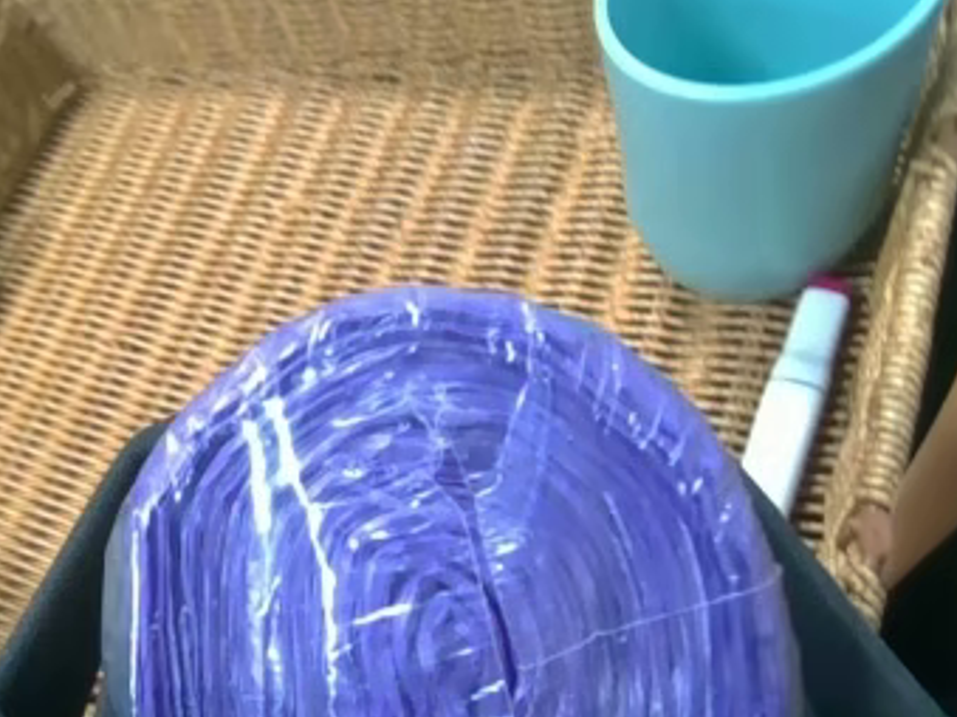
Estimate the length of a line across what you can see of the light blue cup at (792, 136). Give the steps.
Real size ≈ 6.7 cm
Opposite edges: (619, 136), (904, 136)
Apparent size = 904 - 619 = 285 px
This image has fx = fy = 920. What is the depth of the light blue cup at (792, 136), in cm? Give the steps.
Distance from the camera = focal length * real size / apparent size = 920 * 6.7 / 285 = 21.6 cm
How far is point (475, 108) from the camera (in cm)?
35.8
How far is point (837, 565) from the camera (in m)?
0.190
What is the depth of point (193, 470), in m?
0.093
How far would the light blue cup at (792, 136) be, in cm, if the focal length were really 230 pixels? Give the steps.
Distance from the camera = focal length * real size / apparent size = 230 * 6.7 / 285 = 5.4 cm
